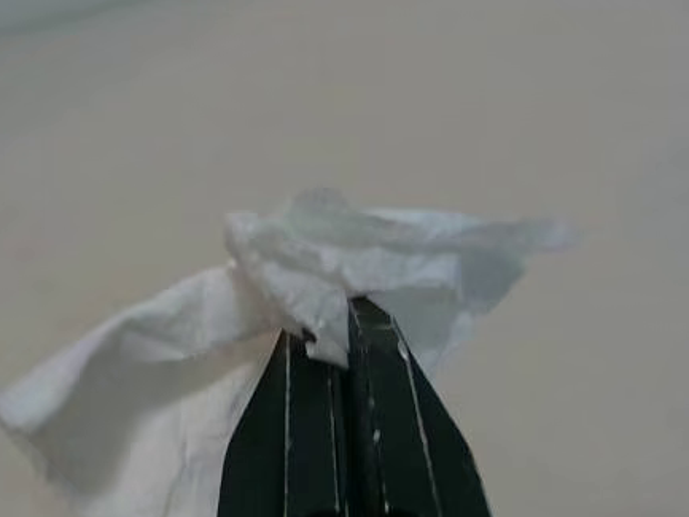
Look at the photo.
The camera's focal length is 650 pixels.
camera range to the surface at (107, 295) = 38.6 centimeters
depth of the surface at (615, 500) = 23.4 centimeters
more distant of the surface at (686, 468) / the surface at (608, 365) = The surface at (608, 365)
the surface at (298, 408)-the surface at (97, 253) closer to camera = The surface at (298, 408)
